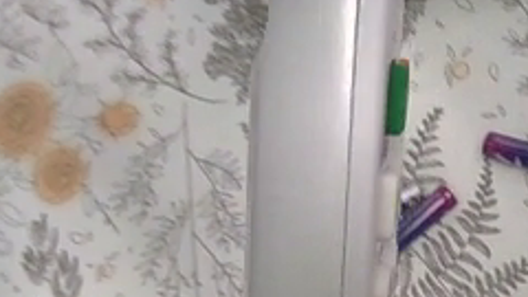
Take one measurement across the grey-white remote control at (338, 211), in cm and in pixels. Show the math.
Physical size ≈ 1.8 cm
Edges: (249, 208), (394, 213)
Size in pixels = √((394 - 249)² + (213 - 208)²) = 145 px
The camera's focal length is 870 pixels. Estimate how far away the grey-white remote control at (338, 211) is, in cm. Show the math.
Depth = focal length × physical size / size in pixels = 870 × 1.8 / 145 = 10.8 cm
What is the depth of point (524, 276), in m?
0.338
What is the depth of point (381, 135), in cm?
10.5
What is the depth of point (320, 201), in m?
0.106
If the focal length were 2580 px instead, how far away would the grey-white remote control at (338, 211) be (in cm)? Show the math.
Depth = focal length × physical size / size in pixels = 2580 × 1.8 / 145 = 32.0 cm
